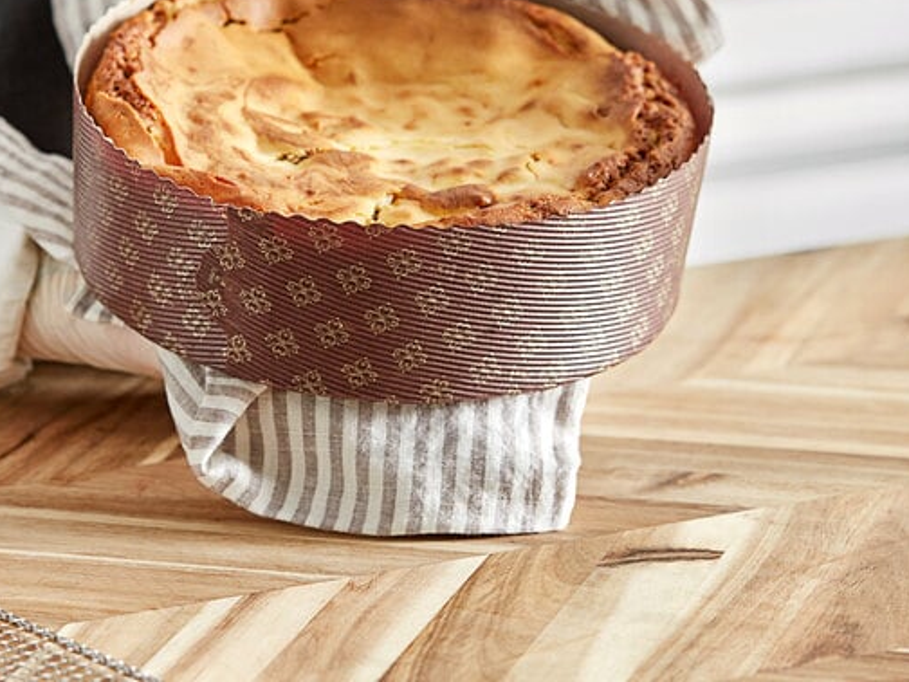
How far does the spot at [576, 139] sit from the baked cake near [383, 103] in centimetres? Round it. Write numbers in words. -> Eight centimetres.
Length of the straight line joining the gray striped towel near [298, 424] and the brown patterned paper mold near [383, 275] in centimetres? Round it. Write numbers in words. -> Nine centimetres.
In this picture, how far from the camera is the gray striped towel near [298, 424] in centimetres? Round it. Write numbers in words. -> Ninety-seven centimetres.
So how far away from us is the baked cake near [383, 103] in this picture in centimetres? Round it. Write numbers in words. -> One hundred four centimetres.
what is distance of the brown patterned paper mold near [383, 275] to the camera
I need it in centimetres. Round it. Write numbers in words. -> Ninety-one centimetres.
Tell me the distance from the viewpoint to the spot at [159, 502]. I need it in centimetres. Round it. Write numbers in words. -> One hundred two centimetres.
